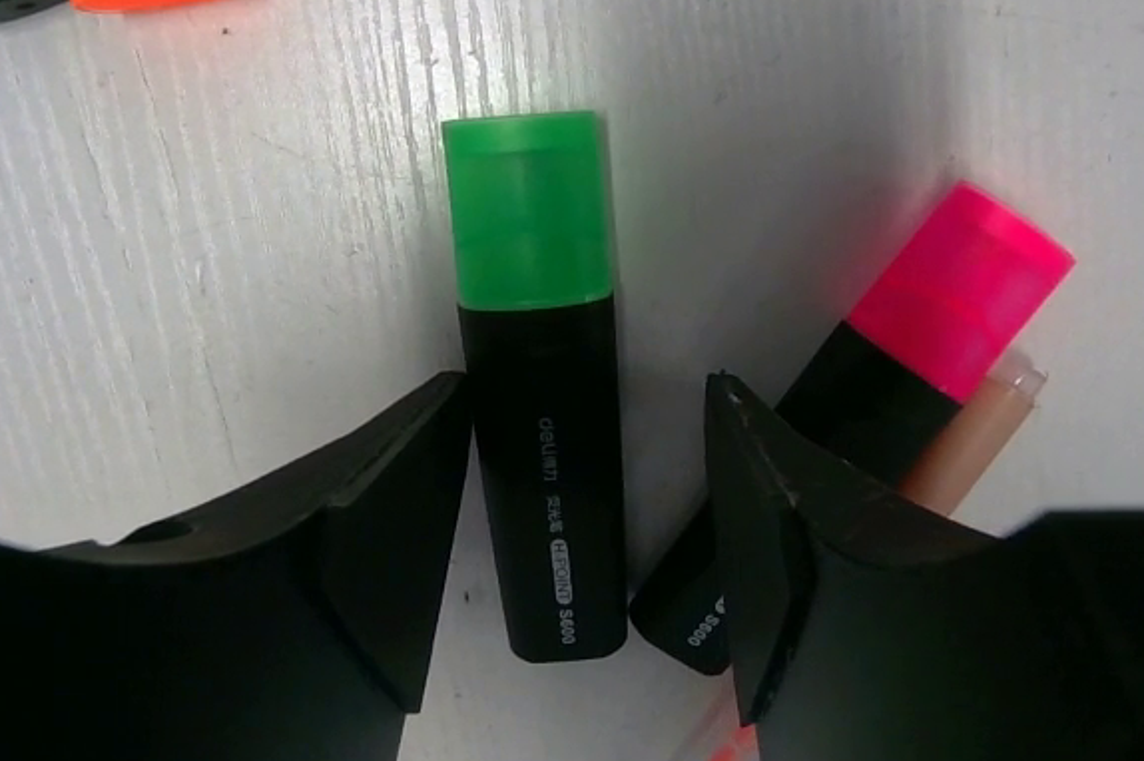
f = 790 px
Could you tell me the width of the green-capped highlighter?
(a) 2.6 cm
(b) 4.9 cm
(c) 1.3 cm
a
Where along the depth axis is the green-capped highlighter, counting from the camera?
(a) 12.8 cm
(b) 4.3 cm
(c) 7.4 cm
a
